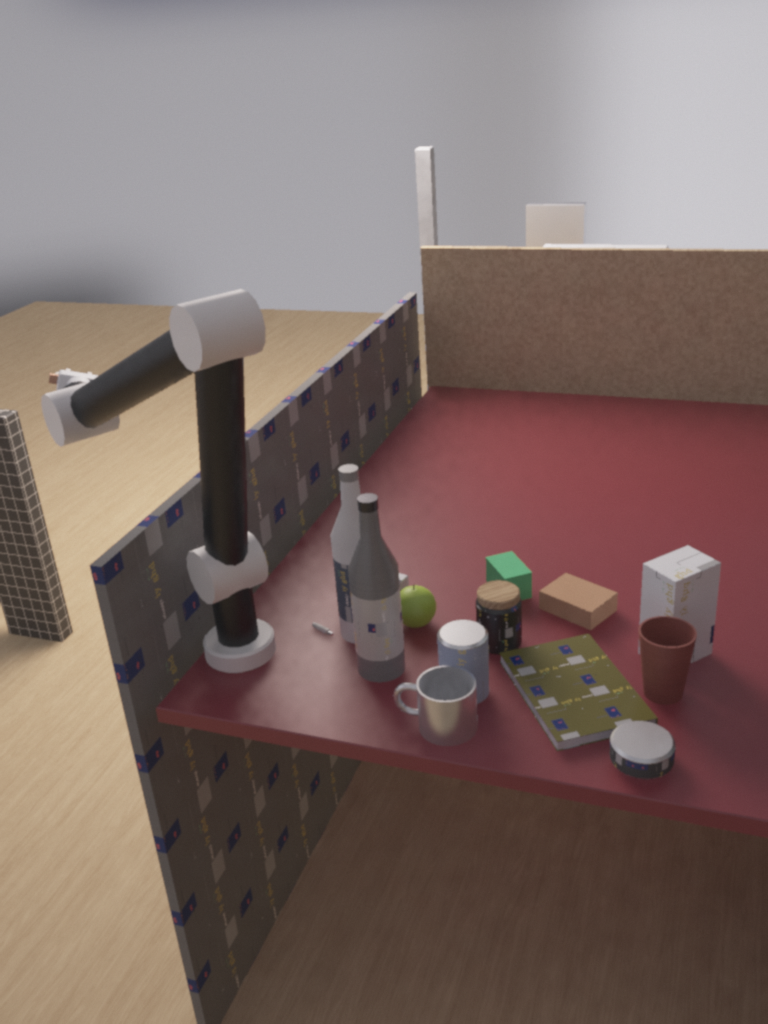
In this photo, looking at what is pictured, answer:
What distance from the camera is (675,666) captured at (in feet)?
4.621

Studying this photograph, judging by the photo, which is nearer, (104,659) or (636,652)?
(636,652)

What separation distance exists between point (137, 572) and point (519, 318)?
1.392m

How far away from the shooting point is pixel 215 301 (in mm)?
1288

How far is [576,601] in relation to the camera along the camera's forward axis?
1.644m

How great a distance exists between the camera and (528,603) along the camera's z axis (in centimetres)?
171.4

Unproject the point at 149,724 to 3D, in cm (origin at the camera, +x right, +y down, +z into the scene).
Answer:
(-37.2, 33.7, 157.7)

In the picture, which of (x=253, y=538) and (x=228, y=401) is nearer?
(x=228, y=401)

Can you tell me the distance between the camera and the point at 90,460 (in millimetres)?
4463

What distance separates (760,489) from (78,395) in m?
1.343

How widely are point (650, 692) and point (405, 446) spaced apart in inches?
41.34

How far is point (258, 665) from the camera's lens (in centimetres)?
159.4

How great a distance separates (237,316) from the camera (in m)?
1.288

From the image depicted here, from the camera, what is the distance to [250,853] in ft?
6.503

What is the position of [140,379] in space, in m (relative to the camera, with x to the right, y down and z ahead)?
(-0.348, -0.190, 1.423)

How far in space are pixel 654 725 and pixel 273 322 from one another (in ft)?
17.090

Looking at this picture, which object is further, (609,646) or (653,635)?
(609,646)

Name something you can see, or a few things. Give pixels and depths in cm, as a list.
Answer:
- bottle (375,599): 147.5 cm
- jar (500,615): 154.6 cm
